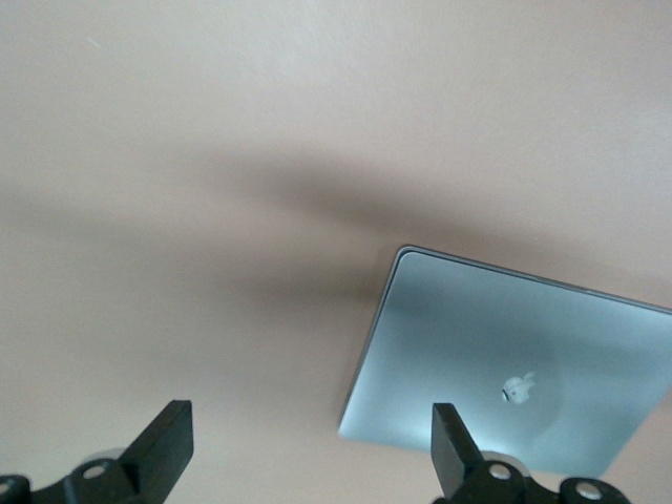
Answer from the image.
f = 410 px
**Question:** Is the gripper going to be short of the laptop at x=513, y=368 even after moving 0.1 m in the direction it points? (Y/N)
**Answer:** Y

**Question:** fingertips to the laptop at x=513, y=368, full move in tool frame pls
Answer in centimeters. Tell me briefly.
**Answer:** Go 17.7 cm right, 6.4 cm down and 21.8 cm forward.

